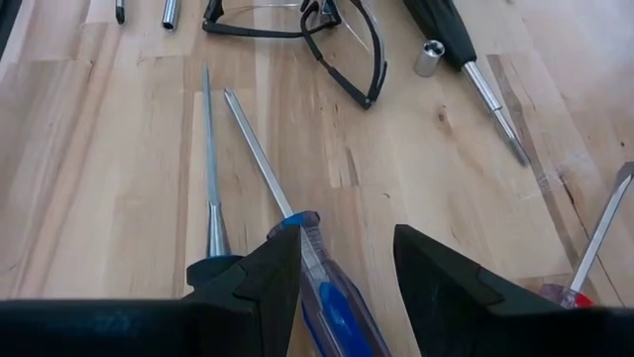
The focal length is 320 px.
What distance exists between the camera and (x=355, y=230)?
189mm

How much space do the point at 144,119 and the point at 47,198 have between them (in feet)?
0.242

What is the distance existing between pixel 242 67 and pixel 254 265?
19.6 cm

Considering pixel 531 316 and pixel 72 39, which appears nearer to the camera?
pixel 531 316

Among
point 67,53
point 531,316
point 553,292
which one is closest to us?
point 531,316

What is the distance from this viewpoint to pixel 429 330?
3.13 inches

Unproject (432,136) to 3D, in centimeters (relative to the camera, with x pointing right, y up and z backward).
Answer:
(7.7, 3.0, -21.6)

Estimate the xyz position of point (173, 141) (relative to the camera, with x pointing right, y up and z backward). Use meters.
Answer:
(-0.095, 0.026, -0.209)

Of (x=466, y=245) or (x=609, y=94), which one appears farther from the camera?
(x=609, y=94)

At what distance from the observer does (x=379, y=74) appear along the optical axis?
0.695 feet

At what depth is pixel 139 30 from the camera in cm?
24.6

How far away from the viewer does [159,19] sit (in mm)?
252

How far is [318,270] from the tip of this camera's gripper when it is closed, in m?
0.054

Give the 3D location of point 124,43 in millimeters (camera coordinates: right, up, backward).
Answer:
(-148, 105, -241)

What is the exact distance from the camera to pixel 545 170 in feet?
0.686

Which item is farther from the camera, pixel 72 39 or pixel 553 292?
pixel 72 39

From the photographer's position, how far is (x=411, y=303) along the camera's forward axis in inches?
3.54

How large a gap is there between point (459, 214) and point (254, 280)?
0.163m

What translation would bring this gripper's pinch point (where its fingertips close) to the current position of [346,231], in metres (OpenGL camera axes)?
(0.006, -0.012, -0.080)

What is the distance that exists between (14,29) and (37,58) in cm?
3.8

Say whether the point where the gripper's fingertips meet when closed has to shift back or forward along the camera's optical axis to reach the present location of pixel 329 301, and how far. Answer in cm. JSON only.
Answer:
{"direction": "forward", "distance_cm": 3.7}

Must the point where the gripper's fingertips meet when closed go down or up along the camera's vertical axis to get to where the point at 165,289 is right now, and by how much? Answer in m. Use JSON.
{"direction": "down", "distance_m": 0.041}

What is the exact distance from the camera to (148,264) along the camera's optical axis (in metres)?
0.178

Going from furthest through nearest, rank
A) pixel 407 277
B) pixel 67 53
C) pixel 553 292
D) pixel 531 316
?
pixel 67 53
pixel 553 292
pixel 407 277
pixel 531 316

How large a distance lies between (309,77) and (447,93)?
0.331ft

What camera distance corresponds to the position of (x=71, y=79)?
0.226m

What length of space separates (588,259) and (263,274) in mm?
206
